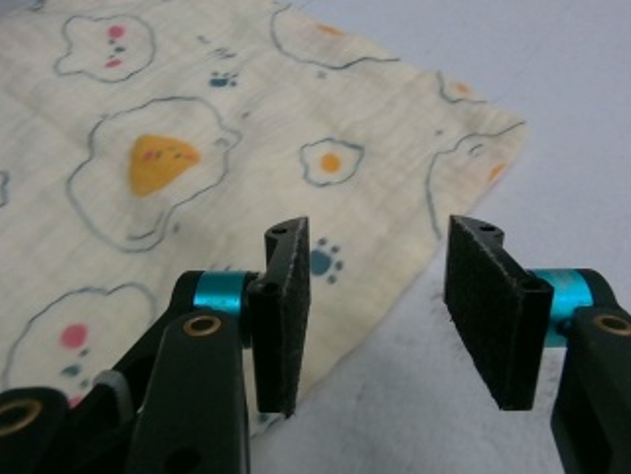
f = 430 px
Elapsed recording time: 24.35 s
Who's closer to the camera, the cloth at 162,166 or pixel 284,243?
Pixel 284,243.

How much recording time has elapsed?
The elapsed recording time is 24.35 s.

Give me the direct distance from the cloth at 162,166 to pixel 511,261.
157 mm.

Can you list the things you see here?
A black gripper with two jaws and shiny blue parts, a cream cloth with cartoon prints, and a pale surface underneath.

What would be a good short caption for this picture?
Robot gripper above a patterned cloth

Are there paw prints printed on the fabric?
Yes, dark blue ones.

